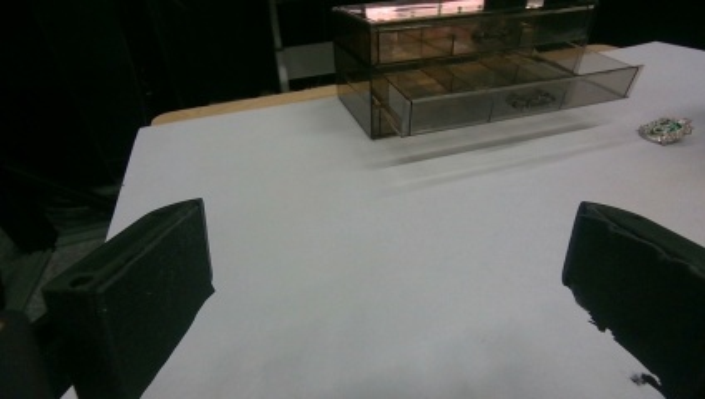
What distance separates the spot at (388,83) from the camera? Give it in millimetres. Format: JSON
=> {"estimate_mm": 317}
Tell me the distance between the camera and the spot at (37,177). Give it in millimetres. Format: JSON
=> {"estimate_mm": 1143}
Estimate, in the real 3D scene, the distance from the spot at (448,160) to the brooch near (665,132). Give it in millimetres. Format: JSON
=> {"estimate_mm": 210}
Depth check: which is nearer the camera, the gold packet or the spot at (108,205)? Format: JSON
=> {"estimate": null}
